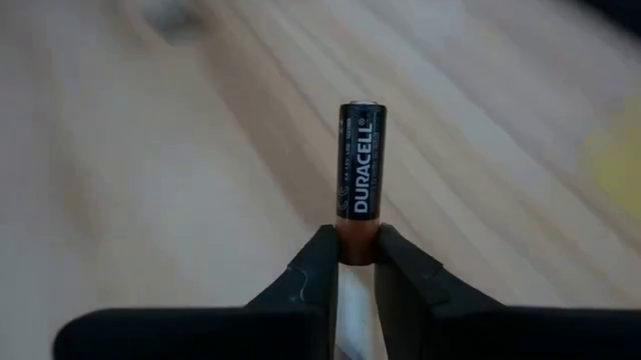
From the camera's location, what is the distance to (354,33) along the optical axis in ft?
0.840

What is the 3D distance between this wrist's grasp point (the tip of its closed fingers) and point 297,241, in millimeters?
89

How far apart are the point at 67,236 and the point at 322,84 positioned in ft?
0.642

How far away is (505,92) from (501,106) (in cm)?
1.3

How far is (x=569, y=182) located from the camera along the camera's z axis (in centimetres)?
19.4

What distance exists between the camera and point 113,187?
21.5cm

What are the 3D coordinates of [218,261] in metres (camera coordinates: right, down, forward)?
(-0.062, 0.047, 0.191)

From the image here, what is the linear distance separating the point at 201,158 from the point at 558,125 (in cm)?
23.8

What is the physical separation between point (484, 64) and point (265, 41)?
0.549 feet

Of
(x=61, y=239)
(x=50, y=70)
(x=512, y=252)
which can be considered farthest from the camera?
(x=50, y=70)

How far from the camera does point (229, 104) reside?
236 millimetres

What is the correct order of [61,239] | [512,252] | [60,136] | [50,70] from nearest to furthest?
[512,252] → [61,239] → [60,136] → [50,70]

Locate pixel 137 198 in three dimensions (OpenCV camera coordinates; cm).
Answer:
(-12.1, 1.1, 21.1)

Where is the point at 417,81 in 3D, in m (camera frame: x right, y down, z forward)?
(0.067, -0.073, 0.233)

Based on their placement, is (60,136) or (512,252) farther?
(60,136)

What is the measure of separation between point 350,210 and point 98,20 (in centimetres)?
31.6

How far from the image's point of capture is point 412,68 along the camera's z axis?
0.238 metres

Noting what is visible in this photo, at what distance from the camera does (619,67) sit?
22.6 centimetres

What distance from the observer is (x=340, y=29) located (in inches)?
10.18

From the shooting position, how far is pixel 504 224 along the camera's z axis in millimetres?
188

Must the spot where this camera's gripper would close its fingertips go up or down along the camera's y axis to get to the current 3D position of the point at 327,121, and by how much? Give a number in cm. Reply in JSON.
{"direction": "up", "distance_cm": 6.1}

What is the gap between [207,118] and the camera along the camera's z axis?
0.232 metres

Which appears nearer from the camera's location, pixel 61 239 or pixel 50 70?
pixel 61 239

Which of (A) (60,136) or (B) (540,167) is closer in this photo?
(B) (540,167)

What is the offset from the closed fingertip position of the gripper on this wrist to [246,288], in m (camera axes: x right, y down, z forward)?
(-0.054, 0.042, 0.074)

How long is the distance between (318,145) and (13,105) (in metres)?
0.242

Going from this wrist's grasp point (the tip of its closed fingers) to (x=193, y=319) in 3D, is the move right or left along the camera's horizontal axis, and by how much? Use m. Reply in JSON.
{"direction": "left", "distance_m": 0.024}
